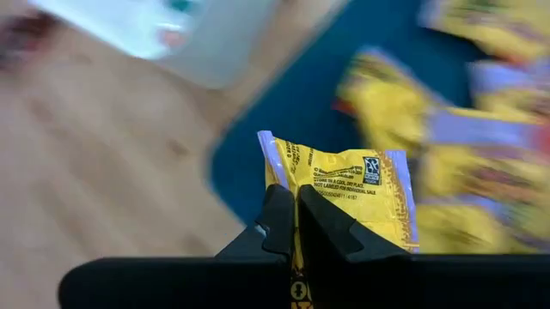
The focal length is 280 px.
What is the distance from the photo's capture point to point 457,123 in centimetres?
16.3

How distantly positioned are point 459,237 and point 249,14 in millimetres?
193

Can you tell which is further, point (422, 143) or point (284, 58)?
point (284, 58)

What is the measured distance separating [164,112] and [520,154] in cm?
24.6

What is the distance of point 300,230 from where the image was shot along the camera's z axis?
9.3cm

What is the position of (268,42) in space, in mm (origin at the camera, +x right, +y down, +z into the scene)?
(-4, -88, 221)

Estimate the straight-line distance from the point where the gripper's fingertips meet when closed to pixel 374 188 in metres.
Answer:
0.03

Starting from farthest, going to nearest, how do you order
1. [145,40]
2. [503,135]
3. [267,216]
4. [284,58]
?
[145,40] > [284,58] > [503,135] > [267,216]

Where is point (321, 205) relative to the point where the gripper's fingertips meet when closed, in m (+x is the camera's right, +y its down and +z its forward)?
(0.004, -0.002, -0.023)

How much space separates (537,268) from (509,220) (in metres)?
0.15

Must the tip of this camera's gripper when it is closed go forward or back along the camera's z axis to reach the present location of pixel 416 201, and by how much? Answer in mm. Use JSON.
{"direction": "forward", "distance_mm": 54}

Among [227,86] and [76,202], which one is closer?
[227,86]

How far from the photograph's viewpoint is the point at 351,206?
0.348 feet

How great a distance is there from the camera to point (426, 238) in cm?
15.6

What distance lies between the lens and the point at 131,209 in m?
0.24

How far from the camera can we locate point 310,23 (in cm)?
21.4

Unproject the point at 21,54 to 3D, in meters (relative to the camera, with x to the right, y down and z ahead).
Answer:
(-0.259, -0.101, 0.285)

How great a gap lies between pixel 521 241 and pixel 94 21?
36.8 centimetres

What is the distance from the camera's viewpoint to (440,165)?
0.532 feet

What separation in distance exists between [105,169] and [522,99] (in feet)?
1.02

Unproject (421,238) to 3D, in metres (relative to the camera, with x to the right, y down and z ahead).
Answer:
(0.083, 0.048, 0.157)

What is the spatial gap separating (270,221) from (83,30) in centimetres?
30.6

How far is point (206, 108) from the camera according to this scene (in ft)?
0.75

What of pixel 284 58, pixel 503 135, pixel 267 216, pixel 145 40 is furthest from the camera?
pixel 145 40

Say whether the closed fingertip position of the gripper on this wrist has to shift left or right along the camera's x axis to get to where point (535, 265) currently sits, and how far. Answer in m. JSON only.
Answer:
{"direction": "right", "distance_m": 0.023}

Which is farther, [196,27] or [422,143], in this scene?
[196,27]

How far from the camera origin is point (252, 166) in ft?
0.67
